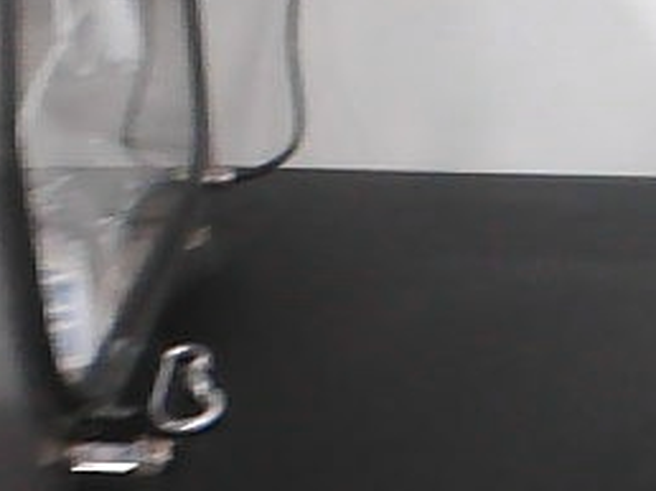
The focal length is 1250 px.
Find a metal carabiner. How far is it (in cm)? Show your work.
Position in the image: (197, 365)
Edges: (153, 389), (219, 389)
Span in pixels = 219 - 153 = 66 px
True span ≈ 4.1 cm
Distance from the camera = focal length * true span / span in pixels = 1250 * 4.1 / 66 = 77.7 cm
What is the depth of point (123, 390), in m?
0.771
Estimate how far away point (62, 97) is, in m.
0.748
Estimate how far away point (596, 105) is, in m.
1.015
